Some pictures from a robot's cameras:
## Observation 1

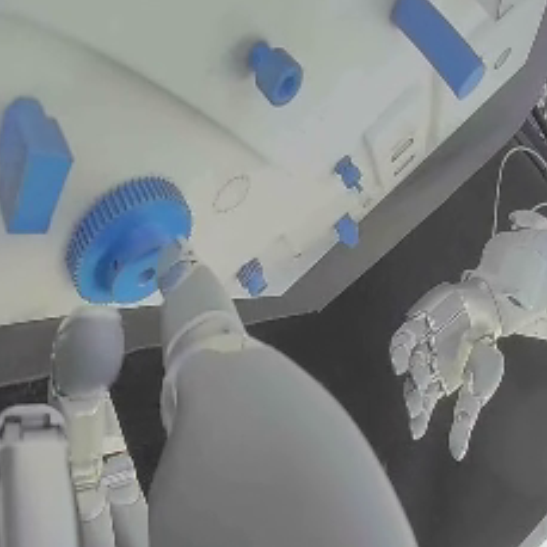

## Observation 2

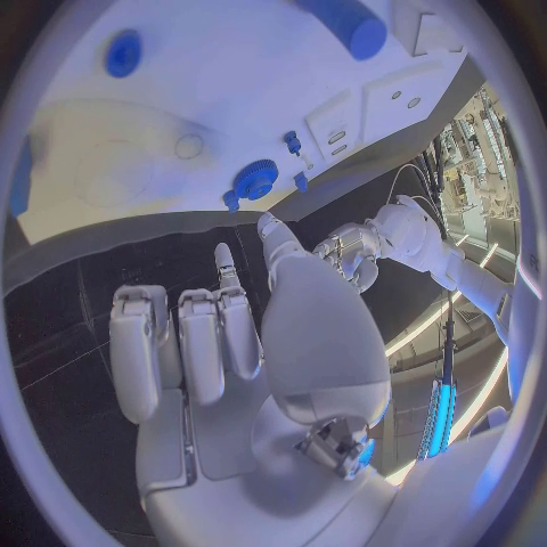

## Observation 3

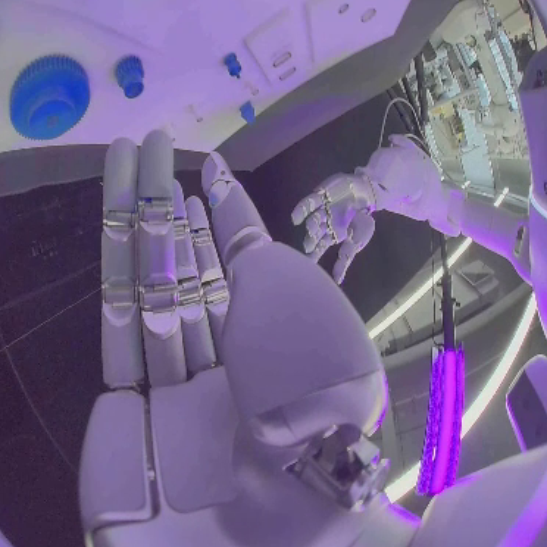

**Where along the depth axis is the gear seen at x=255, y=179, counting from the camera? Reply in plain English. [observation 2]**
About 17.1 centimetres.

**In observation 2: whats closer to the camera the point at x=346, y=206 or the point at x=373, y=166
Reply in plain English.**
The point at x=373, y=166 is closest.

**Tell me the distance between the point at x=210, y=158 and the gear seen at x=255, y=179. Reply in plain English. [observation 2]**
Somewhere around 6.1 centimetres.

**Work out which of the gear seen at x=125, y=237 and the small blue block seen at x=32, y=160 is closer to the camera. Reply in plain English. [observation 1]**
Closer: the small blue block

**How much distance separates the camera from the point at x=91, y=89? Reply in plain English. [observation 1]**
The camera is 8.4 centimetres from the point at x=91, y=89.

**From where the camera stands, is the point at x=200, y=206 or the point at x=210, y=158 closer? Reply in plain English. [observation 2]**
The nearer one is the point at x=210, y=158.

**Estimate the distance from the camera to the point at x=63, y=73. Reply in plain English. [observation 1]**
The camera is 7.3 centimetres from the point at x=63, y=73.

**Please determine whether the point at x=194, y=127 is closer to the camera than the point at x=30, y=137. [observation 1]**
No

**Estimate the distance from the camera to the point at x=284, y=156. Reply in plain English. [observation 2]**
17.8 centimetres or so.

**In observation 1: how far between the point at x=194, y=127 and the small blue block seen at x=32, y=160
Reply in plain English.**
approx 7.6 centimetres

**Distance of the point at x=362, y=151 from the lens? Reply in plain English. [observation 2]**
Looks like 23.7 centimetres.

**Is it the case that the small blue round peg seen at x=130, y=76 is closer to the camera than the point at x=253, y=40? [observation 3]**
Yes

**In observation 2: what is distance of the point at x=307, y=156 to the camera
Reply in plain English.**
Approximately 19.7 centimetres.

